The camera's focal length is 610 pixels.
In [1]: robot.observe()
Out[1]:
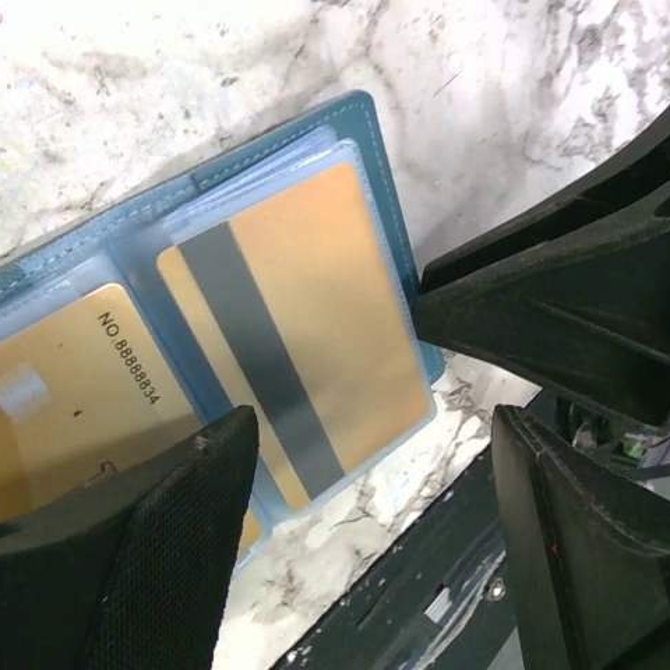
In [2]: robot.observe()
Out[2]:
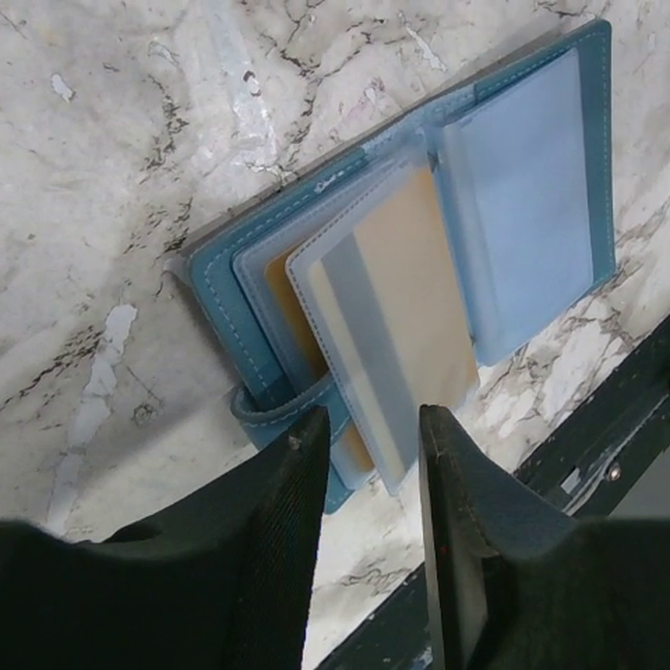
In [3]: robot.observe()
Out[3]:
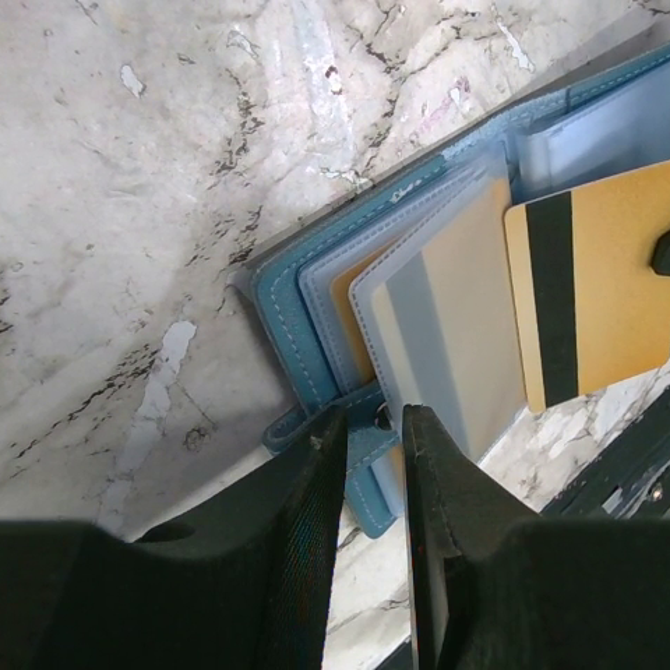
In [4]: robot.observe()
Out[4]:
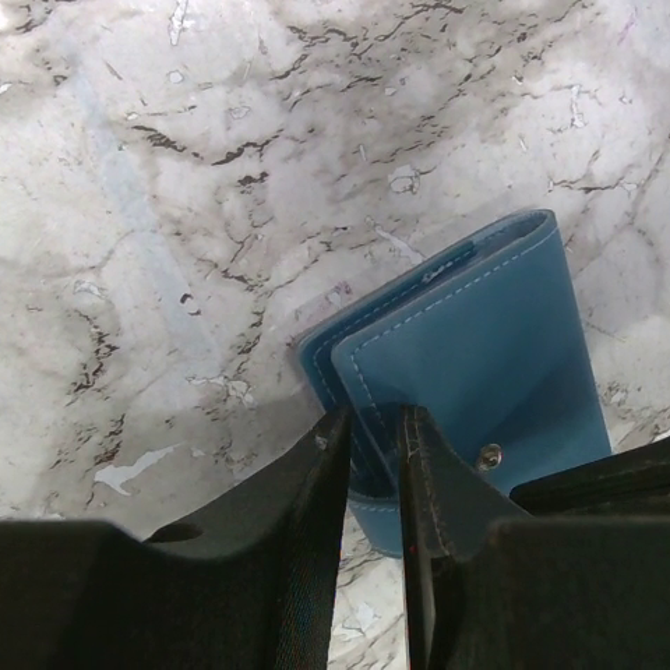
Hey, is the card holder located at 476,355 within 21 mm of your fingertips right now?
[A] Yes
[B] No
B
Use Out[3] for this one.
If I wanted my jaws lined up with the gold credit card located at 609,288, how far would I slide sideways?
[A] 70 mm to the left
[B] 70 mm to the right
B
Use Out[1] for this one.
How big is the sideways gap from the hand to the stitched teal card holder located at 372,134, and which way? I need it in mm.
1 mm to the left.
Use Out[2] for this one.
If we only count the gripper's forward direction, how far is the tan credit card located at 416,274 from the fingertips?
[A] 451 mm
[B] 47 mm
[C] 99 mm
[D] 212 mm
B
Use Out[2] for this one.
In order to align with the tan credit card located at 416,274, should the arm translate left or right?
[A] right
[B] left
A
